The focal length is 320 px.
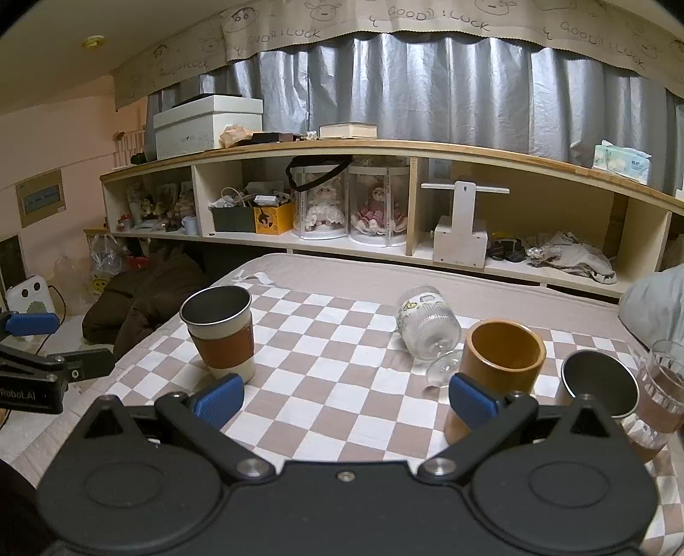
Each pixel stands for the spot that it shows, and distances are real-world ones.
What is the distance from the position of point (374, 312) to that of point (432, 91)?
795 millimetres

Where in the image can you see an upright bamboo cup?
(498, 367)

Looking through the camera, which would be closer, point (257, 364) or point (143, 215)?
point (257, 364)

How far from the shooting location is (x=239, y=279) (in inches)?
25.74

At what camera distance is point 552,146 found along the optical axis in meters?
0.762

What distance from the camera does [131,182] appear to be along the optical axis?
1.203 meters

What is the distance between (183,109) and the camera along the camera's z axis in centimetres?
78.1

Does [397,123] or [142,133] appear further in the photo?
[142,133]

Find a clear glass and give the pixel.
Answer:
(661, 388)

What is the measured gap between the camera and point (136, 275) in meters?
1.000

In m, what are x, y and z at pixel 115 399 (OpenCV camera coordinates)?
(-0.070, 0.030, 0.072)

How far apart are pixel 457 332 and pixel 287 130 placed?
99.9cm

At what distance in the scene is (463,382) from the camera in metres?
0.117

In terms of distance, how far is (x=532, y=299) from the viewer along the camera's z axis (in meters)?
0.614

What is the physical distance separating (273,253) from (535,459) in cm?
94.0

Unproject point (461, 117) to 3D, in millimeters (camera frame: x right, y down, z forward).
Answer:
(353, -568, 846)

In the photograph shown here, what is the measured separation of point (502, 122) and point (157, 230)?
1331mm

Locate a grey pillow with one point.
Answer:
(653, 309)

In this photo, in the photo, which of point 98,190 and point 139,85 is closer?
point 139,85

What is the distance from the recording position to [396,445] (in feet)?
0.932
